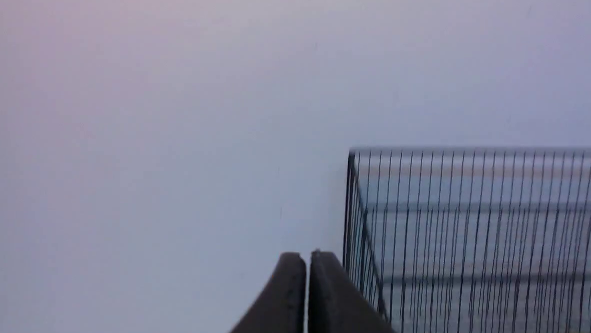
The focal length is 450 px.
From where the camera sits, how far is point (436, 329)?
2.036ft

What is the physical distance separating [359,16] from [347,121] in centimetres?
12.5

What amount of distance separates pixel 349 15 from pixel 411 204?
0.251m

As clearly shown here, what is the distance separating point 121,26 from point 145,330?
382mm

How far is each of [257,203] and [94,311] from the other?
25.1cm

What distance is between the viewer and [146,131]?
0.552 meters

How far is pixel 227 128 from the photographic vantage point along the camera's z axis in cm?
55.7

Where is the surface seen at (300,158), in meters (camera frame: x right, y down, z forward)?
(0.007, -0.010, 0.570)

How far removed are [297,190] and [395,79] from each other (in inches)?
7.24

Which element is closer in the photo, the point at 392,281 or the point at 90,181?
the point at 90,181

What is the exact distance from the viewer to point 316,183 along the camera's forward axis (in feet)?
1.896

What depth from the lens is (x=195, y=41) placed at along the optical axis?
536 mm

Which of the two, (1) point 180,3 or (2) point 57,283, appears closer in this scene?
(1) point 180,3

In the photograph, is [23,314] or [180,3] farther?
[23,314]

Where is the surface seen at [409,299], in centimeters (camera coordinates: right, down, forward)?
(15.5, 18.0, 61.2)

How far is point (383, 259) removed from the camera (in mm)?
600

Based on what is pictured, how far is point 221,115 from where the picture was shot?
0.554 metres

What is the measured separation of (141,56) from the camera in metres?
0.536

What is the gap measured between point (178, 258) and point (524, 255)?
0.462 m

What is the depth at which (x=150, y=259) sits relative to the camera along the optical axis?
58.0 centimetres

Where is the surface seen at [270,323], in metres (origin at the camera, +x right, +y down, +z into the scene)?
(-0.004, 0.028, 0.081)
